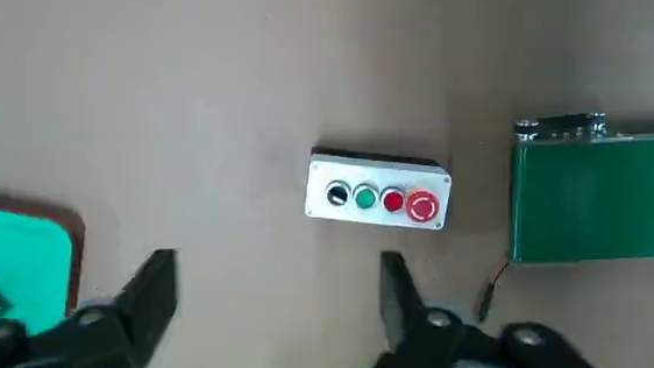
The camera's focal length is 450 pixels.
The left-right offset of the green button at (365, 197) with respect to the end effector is 0.075 m to the right.
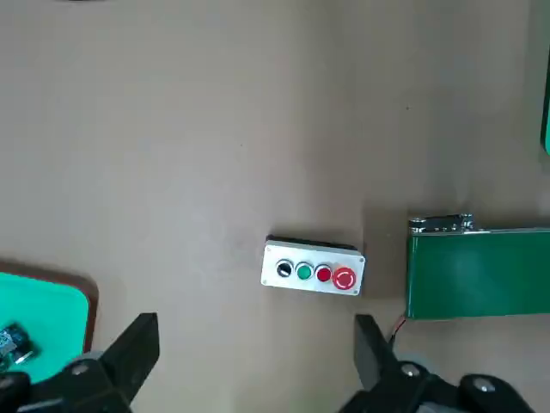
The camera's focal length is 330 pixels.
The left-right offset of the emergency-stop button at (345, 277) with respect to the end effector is 0.114 m to the right.
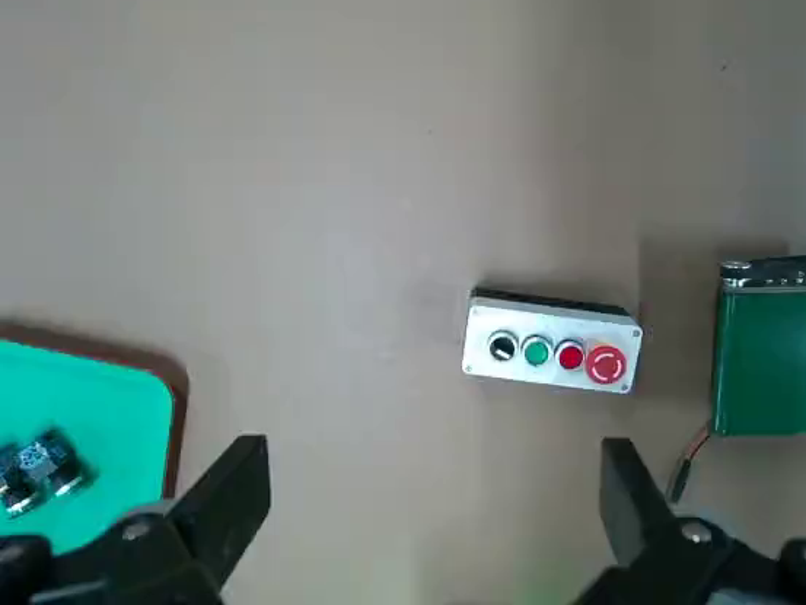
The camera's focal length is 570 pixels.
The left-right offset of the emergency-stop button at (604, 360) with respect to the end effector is 0.130 m to the right.
